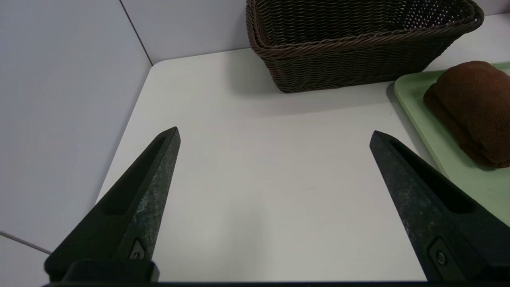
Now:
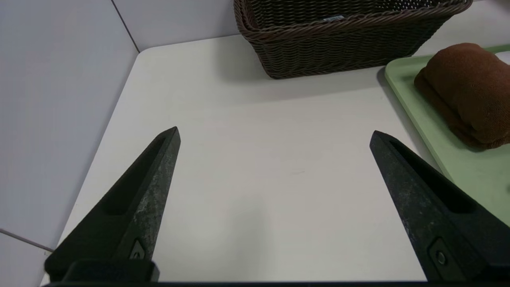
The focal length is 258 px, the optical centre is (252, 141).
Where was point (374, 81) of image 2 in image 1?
[383, 97]
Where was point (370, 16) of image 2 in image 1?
[380, 34]
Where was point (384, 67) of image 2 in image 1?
[393, 82]
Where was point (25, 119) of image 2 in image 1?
[48, 132]
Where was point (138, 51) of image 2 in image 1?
[151, 64]
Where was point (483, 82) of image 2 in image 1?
[493, 101]
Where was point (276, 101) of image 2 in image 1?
[286, 115]
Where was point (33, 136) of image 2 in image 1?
[55, 148]
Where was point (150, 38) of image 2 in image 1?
[163, 51]
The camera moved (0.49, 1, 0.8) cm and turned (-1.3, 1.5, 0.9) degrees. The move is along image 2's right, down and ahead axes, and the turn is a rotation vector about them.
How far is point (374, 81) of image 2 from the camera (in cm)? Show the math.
Same point in image 1: (383, 97)
Lens distortion: small
Without the rotation = (383, 97) rotated by (1.3, -1.5, -0.9) degrees = (374, 90)
Disparity in y = 90 - 81 = 9 px, too small to triangulate
Estimated depth ≈ 38.0 cm
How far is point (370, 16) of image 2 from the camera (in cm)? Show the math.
Same point in image 1: (380, 34)
Lens distortion: small
Without the rotation = (380, 34) rotated by (1.3, -1.5, -0.9) degrees = (371, 27)
Disparity in y = 27 - 16 = 11 px
Pixels from centre = 27 - 141 = -114 px
Depth = (focal length * move down - pixels from centre * move ahead) / disparity = (258 * 1 - (-114) * 0.8) / 11 = (258 - (-91.2)) / 11 = 349.2 / 11 = 31.7 cm
